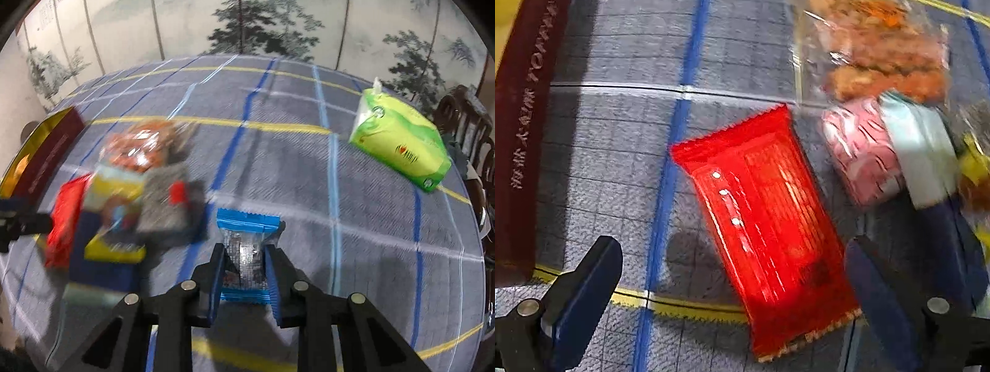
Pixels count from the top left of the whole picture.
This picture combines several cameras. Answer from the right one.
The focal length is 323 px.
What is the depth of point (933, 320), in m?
0.062
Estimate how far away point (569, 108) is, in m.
0.174
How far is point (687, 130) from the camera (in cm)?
16.9
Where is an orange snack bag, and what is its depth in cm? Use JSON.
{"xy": [873, 48], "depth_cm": 15.3}
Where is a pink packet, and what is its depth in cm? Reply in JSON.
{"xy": [862, 153], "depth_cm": 14.1}
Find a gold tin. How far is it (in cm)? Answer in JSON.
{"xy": [511, 121], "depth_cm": 13.7}
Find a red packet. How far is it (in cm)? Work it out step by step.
Position in the image: (767, 232)
Edges: (718, 254), (826, 210)
Span in the image = sqrt((826 - 718)^2 + (254 - 210)^2) = 117 px
Actual span ≈ 5.3 cm
Distance = focal length * actual span / span in the image = 323 * 5.3 / 117 = 14.6 cm
